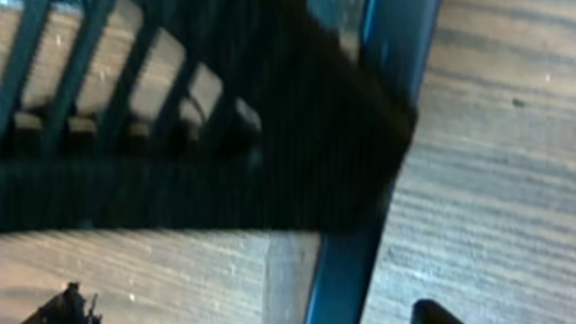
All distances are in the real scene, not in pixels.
The segment joining point (316, 225) and point (167, 259) has a length of 6.4 inches.
The distance between the lens and point (433, 108) is 6.6 inches.
The 3D distance between point (415, 206) and point (22, 278) comes to 6.7 inches.
Of point (22, 278) and point (316, 225), the lower depth value goes to point (316, 225).
